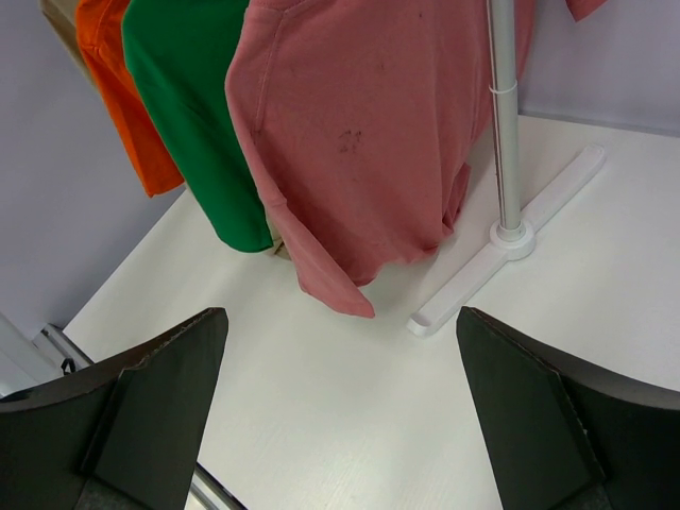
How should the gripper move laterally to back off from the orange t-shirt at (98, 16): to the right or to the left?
right
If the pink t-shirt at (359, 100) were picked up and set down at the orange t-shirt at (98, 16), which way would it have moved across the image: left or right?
left
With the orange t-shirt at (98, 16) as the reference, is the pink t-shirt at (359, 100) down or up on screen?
down
